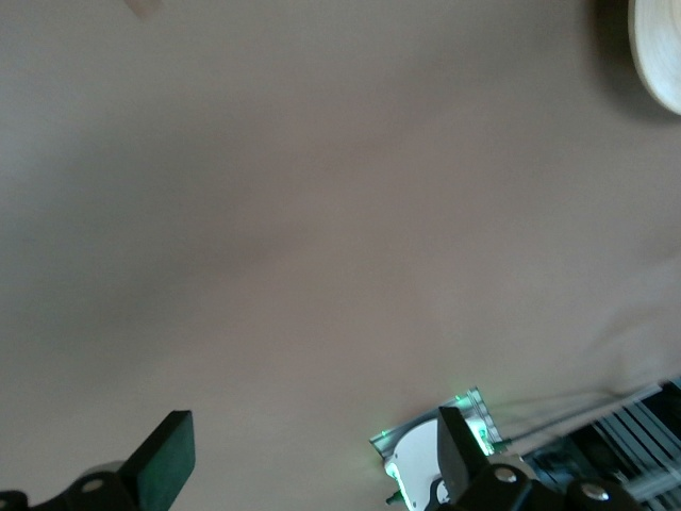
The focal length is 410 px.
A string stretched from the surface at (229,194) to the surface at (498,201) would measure 12.0 inches.
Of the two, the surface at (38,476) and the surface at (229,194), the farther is the surface at (38,476).
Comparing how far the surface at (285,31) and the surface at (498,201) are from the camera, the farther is the surface at (498,201).
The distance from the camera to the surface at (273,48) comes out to 14.2 inches.
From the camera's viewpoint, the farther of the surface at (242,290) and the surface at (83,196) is the surface at (242,290).
